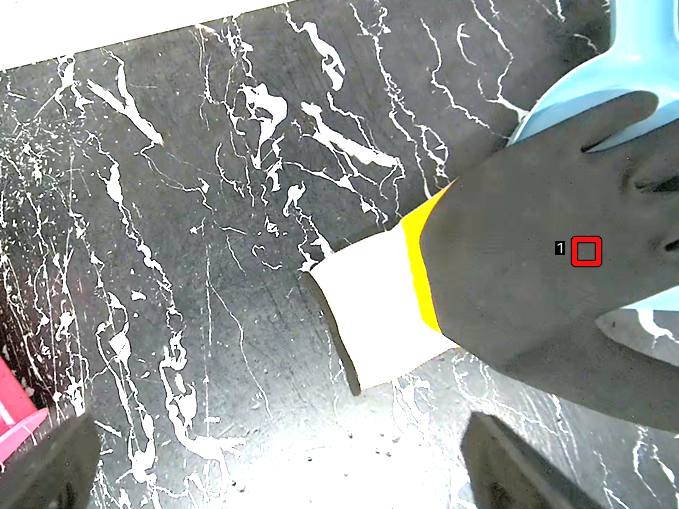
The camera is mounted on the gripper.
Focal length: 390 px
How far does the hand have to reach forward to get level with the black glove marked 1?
0.112 metres
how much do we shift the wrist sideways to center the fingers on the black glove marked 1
right by 0.156 metres
